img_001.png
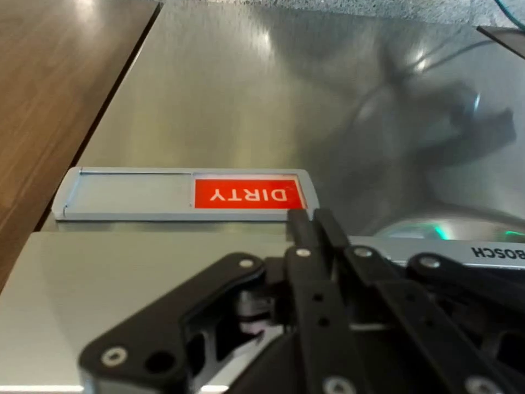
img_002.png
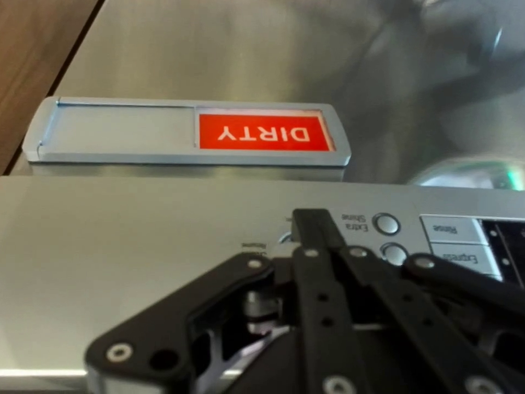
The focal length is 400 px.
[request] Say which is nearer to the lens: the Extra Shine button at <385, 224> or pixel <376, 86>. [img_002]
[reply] Extra Shine button at <385, 224>
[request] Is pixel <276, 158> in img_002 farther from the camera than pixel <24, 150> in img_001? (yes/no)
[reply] no
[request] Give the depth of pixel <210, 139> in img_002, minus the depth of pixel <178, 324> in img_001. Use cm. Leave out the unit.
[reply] 13.4
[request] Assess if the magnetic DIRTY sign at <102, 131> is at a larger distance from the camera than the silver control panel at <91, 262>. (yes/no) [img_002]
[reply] yes
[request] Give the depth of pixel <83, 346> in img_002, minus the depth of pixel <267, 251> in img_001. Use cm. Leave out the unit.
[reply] -9.5
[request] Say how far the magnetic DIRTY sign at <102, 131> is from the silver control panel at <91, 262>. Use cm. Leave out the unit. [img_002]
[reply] 8.5
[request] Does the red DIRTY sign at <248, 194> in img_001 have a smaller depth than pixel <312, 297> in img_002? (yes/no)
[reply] no
